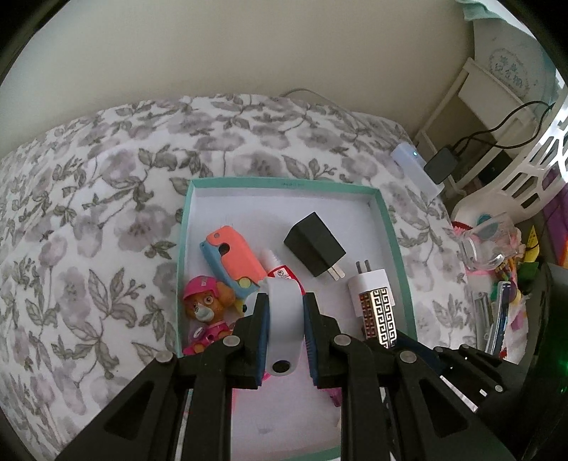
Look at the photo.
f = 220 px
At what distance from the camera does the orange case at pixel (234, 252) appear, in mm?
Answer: around 197 millimetres
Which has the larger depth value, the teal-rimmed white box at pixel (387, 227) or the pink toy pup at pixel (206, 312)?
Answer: the teal-rimmed white box
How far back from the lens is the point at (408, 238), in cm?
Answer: around 27.7 centimetres
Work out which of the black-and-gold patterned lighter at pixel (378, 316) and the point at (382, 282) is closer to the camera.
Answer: the black-and-gold patterned lighter at pixel (378, 316)
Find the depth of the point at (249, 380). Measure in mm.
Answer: around 61 millimetres
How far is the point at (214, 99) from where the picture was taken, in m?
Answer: around 0.325 metres
